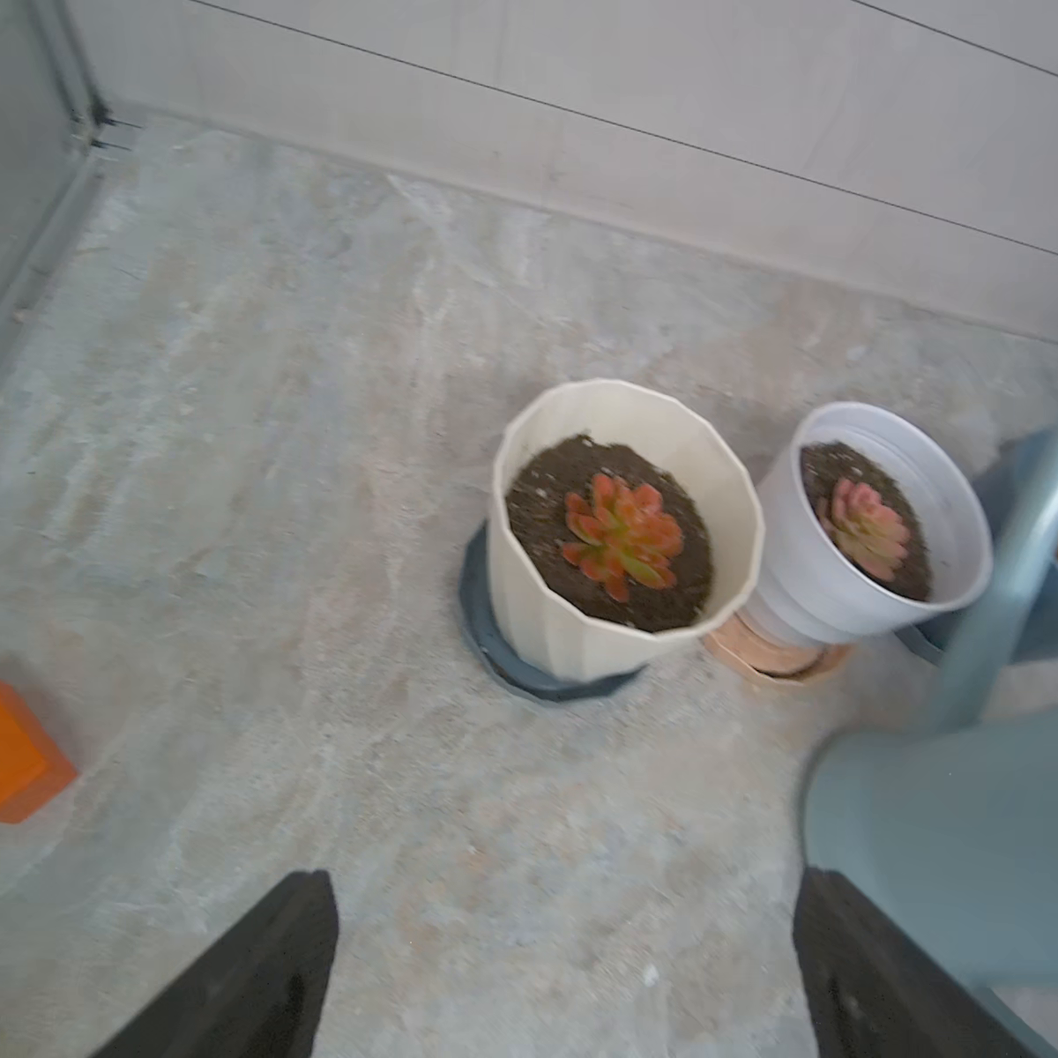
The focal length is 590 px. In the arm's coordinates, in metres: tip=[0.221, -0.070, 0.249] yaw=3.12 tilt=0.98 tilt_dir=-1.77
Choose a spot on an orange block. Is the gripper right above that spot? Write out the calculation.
Orange block: at (3, 739)
Where the gripper would land: (450, 889)
Error right in the picture ≈ -0.205 m
Error up in the picture ≈ 0.057 m
Picture right, in the arm's axes = (cos(yaw), sin(yaw)) = (cos(3.12), sin(3.12)) = (-1.000, 0.022)
Picture up, in the arm's axes = (-sin(yaw), cos(yaw)) = (-0.022, -1.000)
Move = error right · picture right + error up · picture up = -0.205 · (-1.000, 0.022) + 0.057 · (-0.022, -1.000) = (0.204, -0.062) m
Target = tip + move = (0.221, -0.070) + (0.204, -0.062) = (0.425, -0.132) m
Length of the move = √(0.204² + (-0.062)²) = 0.213 m
Lined up (within 0.02 m)? 0.213 ≥ 0.02, so no
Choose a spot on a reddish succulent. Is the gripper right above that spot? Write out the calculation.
Reddish succulent: at (621, 536)
Where the gripper would land: (450, 889)
Error right in the picture ≈ 0.066 m
Error up in the picture ≈ 0.150 m
Picture right, in the arm's axes = (cos(yaw), sin(yaw)) = (cos(3.12), sin(3.12)) = (-1.000, 0.022)
Picture up, in the arm's axes = (-sin(yaw), cos(yaw)) = (-0.022, -1.000)
Move = error right · picture right + error up · picture up = 0.066 · (-1.000, 0.022) + 0.150 · (-0.022, -1.000) = (-0.069, -0.149) m
Target = tip + move = (0.221, -0.070) + (-0.069, -0.149) = (0.152, -0.219) m
Length of the move = √((-0.069)² + (-0.149)²) = 0.164 m
Lined up (within 0.02 m)? 0.164 ≥ 0.02, so no
